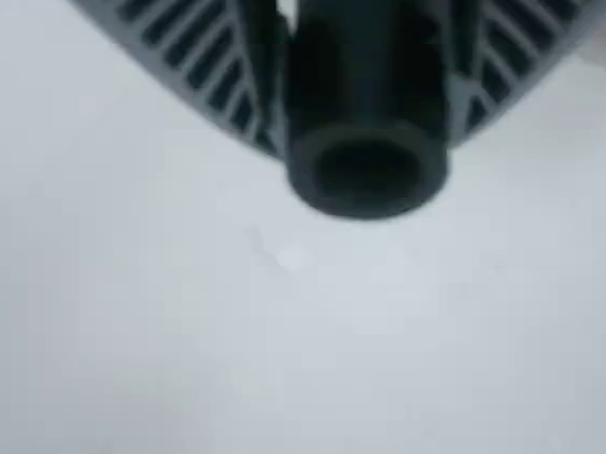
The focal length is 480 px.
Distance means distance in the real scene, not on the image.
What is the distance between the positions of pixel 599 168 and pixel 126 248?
0.722 ft

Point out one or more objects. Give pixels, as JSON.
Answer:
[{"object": "black sleeve", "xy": [368, 177]}]

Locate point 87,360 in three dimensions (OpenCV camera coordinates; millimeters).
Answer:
(-104, 65, 240)

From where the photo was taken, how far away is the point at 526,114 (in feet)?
0.69

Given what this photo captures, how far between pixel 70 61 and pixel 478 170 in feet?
0.59

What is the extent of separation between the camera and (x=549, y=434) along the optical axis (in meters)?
0.25

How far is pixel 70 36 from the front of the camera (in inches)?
7.90

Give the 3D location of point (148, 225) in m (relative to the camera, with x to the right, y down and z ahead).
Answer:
(-0.070, 0.000, 0.223)

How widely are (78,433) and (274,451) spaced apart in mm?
99

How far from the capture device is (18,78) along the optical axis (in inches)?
8.05

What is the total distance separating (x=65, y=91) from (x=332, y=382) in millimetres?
180

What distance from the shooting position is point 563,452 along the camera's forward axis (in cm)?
25.4

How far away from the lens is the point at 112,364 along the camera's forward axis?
241 mm

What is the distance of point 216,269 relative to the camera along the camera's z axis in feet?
0.75

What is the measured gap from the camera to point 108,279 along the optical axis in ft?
0.75
